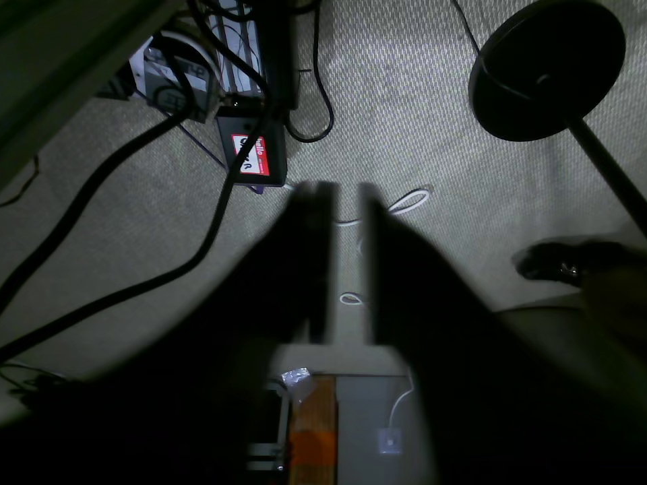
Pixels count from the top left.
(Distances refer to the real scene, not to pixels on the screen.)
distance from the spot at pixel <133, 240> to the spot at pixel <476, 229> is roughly 75 centimeters
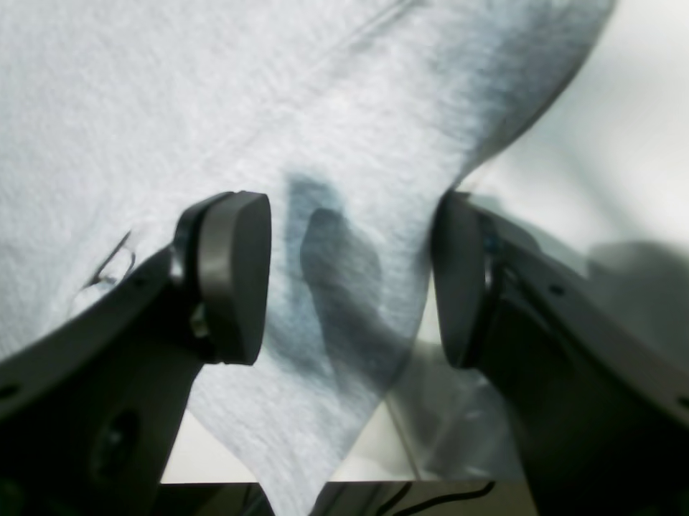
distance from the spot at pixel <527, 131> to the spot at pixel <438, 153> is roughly 2 centimeters
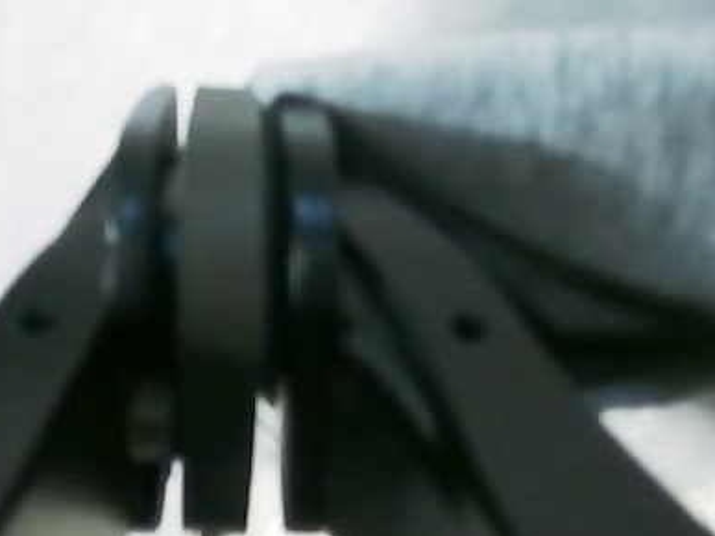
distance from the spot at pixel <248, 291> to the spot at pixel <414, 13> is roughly 14 centimeters
